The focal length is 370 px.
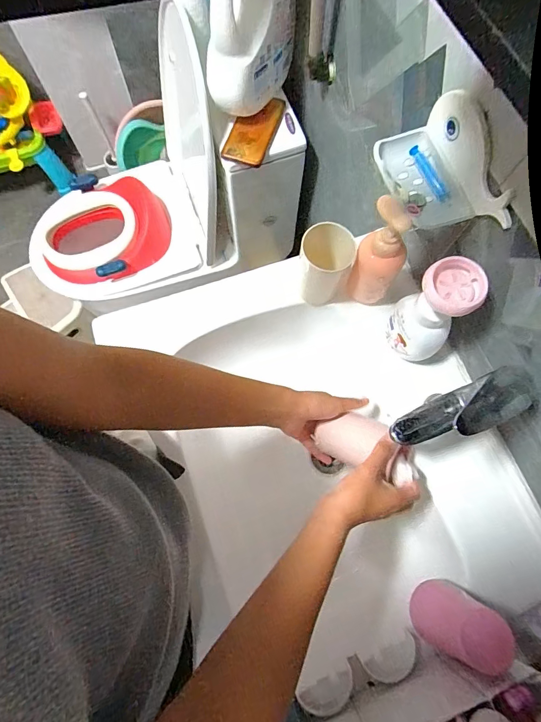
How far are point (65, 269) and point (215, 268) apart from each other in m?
0.366

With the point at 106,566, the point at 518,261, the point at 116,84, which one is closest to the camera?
the point at 106,566

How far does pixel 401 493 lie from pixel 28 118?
5.256ft

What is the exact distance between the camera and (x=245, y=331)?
591mm

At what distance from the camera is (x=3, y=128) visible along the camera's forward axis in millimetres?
1264

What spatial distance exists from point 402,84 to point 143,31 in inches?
40.67

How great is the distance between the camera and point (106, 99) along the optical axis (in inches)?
48.04

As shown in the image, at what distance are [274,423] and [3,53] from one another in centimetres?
146.4

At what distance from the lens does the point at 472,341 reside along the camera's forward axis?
0.494m

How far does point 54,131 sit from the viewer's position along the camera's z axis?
130.3 centimetres

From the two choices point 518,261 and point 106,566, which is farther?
point 518,261

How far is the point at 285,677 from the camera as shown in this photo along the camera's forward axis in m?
0.293

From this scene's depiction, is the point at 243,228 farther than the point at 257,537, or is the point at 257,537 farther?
the point at 243,228

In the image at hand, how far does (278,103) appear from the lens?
2.241ft

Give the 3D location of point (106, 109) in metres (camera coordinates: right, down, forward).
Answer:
(-0.550, -0.844, 1.255)

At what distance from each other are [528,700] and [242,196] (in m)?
0.837

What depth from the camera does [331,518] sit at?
15.38 inches

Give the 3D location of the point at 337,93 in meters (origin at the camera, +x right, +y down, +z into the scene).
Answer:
(0.110, -0.437, 0.611)

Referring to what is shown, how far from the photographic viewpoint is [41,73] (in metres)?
1.161

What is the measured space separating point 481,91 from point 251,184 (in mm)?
478

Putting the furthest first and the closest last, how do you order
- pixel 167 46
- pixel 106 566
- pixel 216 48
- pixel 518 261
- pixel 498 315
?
pixel 167 46, pixel 216 48, pixel 498 315, pixel 518 261, pixel 106 566

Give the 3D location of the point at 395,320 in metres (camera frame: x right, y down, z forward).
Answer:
(0.169, -0.055, 0.507)

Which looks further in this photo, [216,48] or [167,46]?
[167,46]
